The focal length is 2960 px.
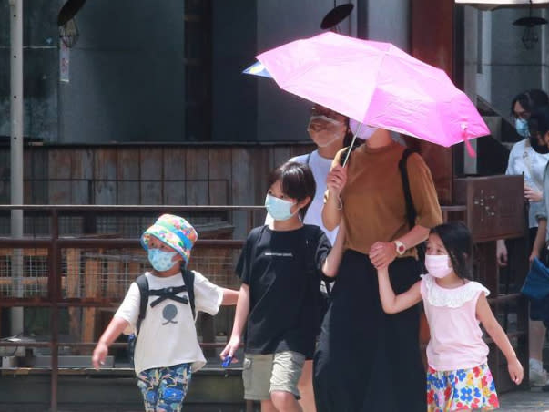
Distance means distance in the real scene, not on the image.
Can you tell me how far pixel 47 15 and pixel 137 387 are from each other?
8550mm

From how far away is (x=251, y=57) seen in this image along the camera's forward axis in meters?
32.3

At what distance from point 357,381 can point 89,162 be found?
12.9m

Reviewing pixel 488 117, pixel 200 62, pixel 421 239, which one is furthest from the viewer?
pixel 488 117

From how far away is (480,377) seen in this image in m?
14.0

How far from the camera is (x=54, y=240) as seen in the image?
18.8 metres

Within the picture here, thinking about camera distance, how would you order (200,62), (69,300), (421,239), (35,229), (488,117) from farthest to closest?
(488,117)
(200,62)
(35,229)
(69,300)
(421,239)

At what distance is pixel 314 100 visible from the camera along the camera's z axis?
12.8 m

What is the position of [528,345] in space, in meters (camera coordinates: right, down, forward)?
(1.80, 0.99, 20.99)

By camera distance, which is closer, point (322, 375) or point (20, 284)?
point (322, 375)

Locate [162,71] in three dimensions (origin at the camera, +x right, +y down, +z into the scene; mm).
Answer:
(-1166, -1399, 30778)

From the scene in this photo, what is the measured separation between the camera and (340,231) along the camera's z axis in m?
14.0

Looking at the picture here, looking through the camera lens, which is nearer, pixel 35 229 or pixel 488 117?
pixel 35 229

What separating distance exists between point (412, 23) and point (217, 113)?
613 inches

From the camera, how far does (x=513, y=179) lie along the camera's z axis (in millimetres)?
20317

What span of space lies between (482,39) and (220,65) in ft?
48.4

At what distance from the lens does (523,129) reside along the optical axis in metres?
22.1

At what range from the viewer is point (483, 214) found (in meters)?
19.5

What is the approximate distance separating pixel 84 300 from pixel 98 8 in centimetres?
1074

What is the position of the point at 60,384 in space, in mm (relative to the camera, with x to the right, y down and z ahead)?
(-1407, 1171, 19433)

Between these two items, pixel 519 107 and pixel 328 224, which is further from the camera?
pixel 519 107

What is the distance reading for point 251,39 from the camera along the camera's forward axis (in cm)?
3225

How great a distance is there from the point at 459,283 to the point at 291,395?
0.96m
